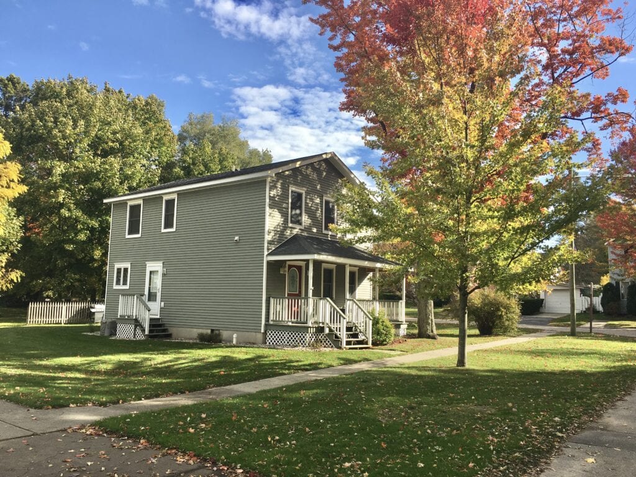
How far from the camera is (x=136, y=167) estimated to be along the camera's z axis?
1201 inches

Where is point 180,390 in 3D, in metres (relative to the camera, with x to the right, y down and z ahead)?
(-2.60, 2.88, 8.67)

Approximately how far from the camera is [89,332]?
20.9 meters

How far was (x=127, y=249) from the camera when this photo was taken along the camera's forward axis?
856 inches

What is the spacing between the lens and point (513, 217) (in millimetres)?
9938

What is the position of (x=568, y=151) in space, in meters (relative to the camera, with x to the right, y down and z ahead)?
(5.52, -1.92, 10.12)

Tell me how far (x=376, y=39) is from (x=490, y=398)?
14.0 meters

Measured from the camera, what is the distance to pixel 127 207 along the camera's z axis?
22.1 m

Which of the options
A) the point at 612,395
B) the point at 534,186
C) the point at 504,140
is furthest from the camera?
the point at 504,140

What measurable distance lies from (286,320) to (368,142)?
25.1ft

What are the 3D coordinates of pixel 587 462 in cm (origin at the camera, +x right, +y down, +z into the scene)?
(294, 245, 502)

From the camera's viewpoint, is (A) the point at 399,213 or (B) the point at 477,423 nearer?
(B) the point at 477,423

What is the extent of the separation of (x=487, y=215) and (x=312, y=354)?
652cm

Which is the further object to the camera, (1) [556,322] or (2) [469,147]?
(1) [556,322]

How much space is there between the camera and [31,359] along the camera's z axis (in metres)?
12.2

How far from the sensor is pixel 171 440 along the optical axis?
5.52m

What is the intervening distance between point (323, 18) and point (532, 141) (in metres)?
10.6

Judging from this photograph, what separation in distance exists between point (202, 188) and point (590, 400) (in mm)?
15157

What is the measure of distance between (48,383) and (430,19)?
1421 cm

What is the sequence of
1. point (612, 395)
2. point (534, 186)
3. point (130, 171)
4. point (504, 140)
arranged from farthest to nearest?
point (130, 171) > point (504, 140) > point (534, 186) > point (612, 395)

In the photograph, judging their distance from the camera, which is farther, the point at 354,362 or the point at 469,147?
the point at 354,362

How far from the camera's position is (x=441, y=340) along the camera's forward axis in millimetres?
18750

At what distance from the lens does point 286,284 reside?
57.7ft
